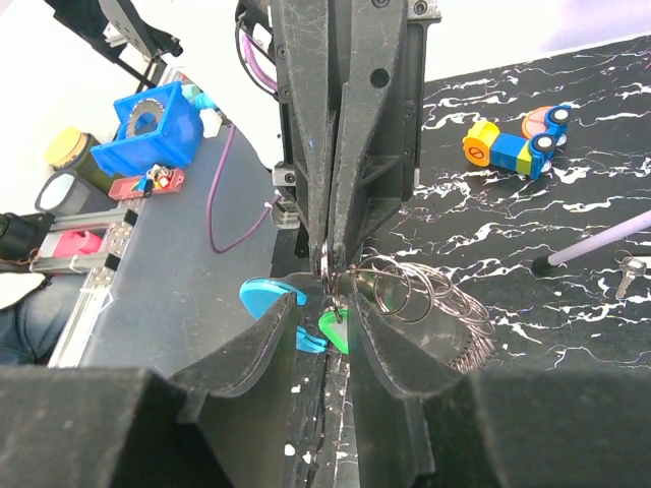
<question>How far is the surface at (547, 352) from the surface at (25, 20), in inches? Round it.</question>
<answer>109 in.</answer>
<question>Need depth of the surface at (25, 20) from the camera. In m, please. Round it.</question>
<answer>2.06 m.</answer>
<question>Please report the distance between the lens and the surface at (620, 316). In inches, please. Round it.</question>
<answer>17 in.</answer>
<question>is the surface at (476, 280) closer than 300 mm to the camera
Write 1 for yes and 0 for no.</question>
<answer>0</answer>
